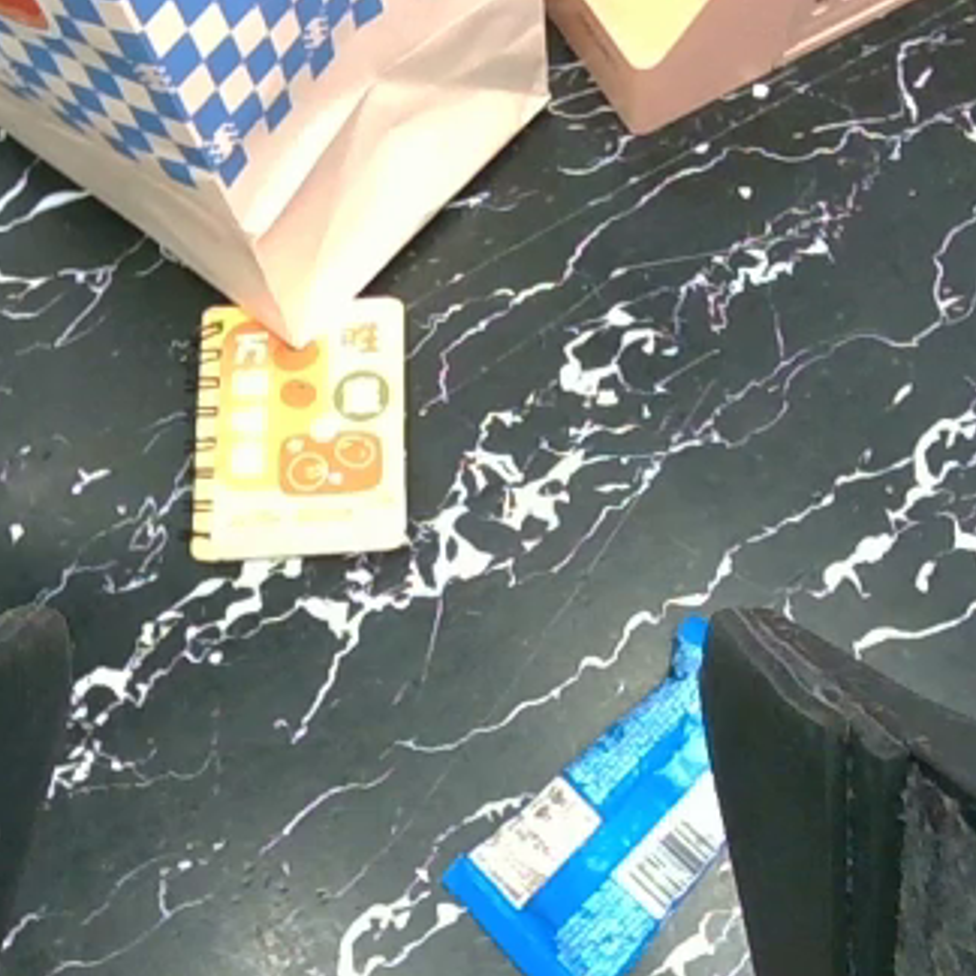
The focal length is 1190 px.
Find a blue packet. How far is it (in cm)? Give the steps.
Pixel: (579, 878)
Edges: (576, 762), (698, 879)
Size in pixels = √((698 - 576)² + (879 - 762)²) = 169 px
Real size ≈ 5.2 cm
Depth = focal length × real size / size in pixels = 1190 × 5.2 / 169 = 36.6 cm
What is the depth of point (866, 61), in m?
0.482
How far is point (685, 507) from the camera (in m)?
0.430
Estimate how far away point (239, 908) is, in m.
0.404
